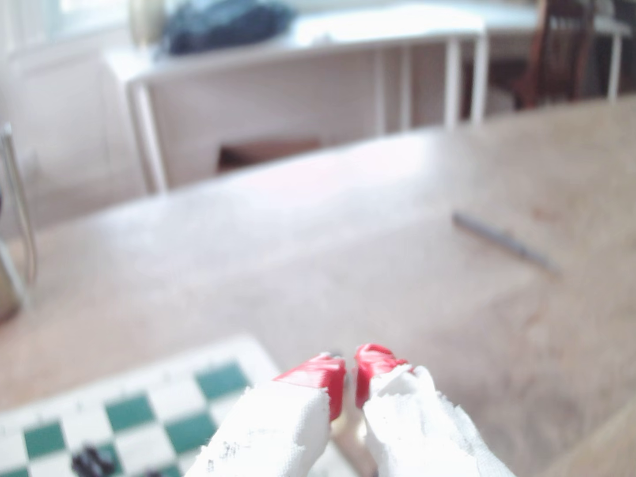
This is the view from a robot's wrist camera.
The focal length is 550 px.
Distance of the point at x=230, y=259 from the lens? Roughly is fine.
It's roughly 51cm from the lens.
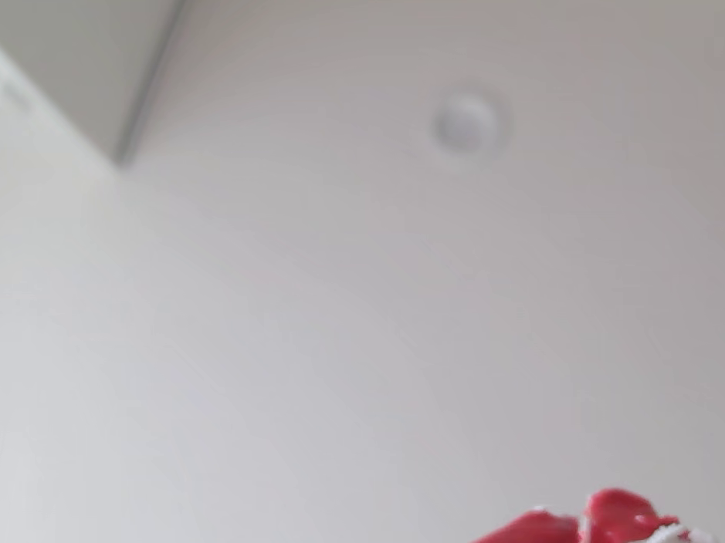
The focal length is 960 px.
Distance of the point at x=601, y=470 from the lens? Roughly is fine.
It's roughly 120cm from the lens.
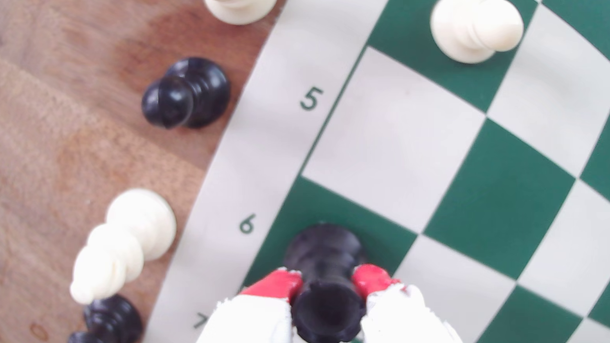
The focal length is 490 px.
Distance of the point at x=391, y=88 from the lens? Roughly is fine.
It's roughly 12cm from the lens.
